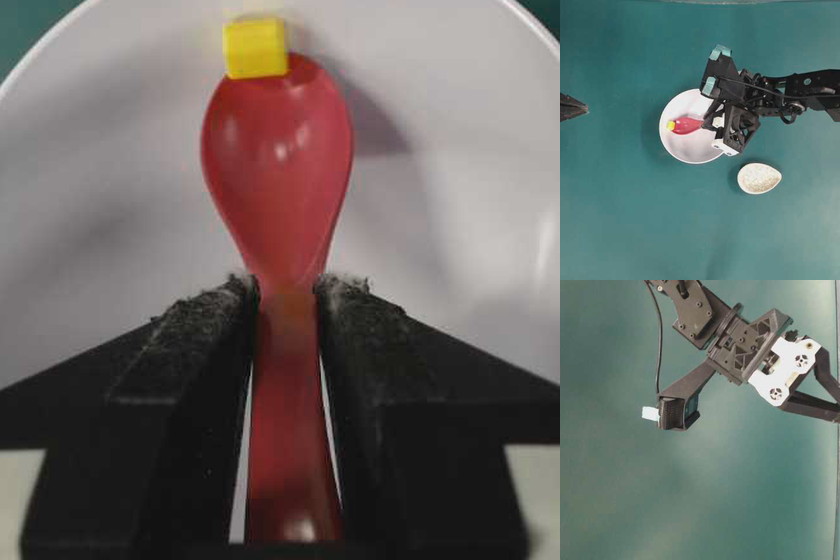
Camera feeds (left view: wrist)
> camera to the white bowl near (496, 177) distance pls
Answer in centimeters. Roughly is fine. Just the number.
21
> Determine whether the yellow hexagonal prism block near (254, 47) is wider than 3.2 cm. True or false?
false
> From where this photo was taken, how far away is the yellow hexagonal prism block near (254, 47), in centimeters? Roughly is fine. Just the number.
20
